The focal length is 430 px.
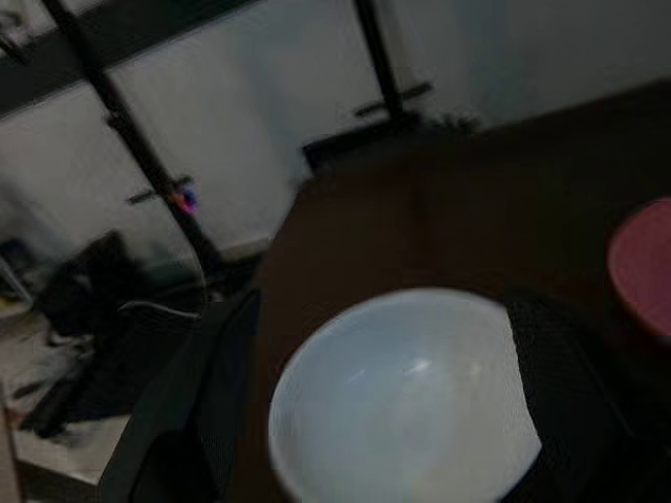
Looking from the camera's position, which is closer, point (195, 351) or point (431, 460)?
point (195, 351)

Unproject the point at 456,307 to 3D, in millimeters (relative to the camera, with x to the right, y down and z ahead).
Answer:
(76, 40, 273)

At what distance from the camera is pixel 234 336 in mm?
85

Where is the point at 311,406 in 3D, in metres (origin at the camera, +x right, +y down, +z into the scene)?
(-0.017, 0.106, 0.280)

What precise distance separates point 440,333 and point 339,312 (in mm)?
124

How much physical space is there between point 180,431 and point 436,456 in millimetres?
210

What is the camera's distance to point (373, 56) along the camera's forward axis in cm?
121.4

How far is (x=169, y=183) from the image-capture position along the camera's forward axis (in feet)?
4.655

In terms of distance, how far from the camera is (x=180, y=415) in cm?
6.5

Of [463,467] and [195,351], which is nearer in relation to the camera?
[195,351]

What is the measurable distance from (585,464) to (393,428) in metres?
0.204

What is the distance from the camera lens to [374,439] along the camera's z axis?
260 mm

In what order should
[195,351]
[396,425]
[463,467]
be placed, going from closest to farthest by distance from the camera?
[195,351], [463,467], [396,425]

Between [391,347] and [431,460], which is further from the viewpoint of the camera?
[391,347]

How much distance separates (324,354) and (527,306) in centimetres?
21.7

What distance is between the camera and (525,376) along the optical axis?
96 mm

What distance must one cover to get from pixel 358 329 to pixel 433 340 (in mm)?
52

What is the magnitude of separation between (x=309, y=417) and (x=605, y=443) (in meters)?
0.230

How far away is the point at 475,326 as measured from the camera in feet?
0.872

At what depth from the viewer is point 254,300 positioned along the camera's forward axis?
0.100m

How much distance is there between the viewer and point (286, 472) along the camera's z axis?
0.804 feet

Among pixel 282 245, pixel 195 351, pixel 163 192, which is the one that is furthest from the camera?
pixel 163 192

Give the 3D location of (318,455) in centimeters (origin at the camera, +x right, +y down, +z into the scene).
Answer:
(-1.1, 12.7, 25.6)
